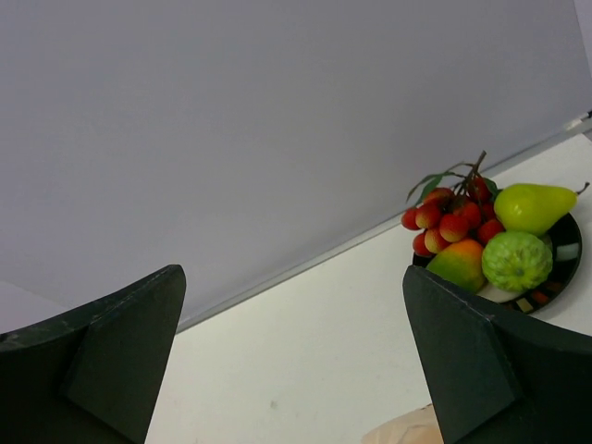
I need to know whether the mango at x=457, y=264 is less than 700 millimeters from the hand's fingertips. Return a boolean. True
